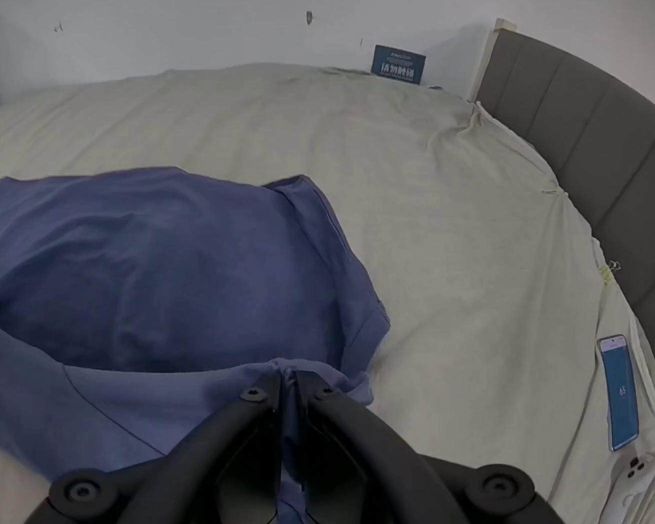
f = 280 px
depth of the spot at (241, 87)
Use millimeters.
568 mm

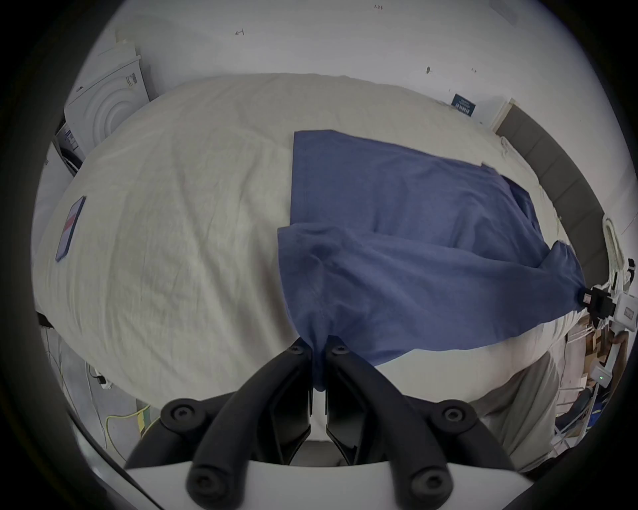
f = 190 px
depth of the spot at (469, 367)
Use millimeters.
162 mm

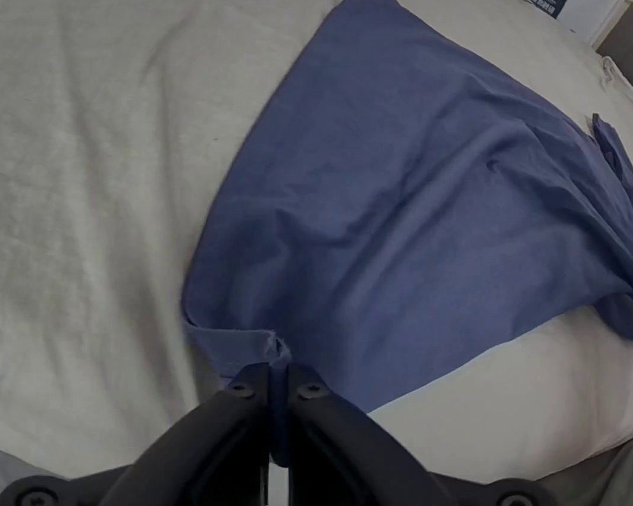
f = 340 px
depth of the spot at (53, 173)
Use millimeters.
155 mm

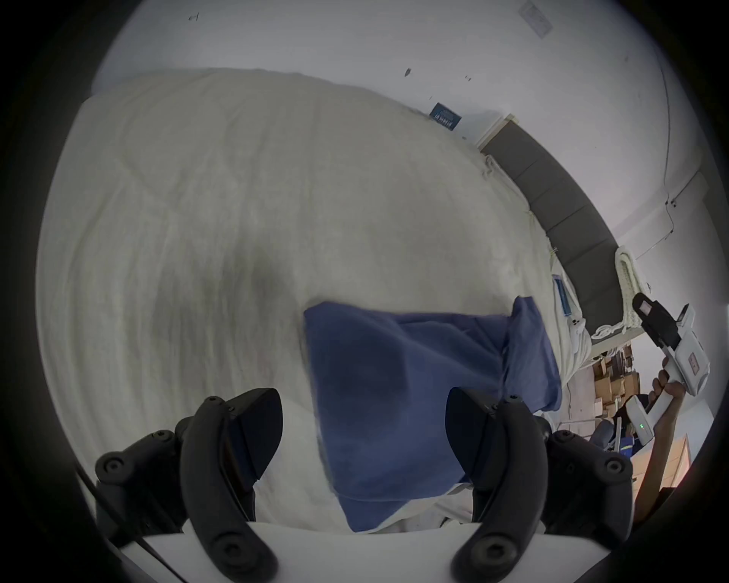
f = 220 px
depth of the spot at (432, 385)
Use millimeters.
178 mm

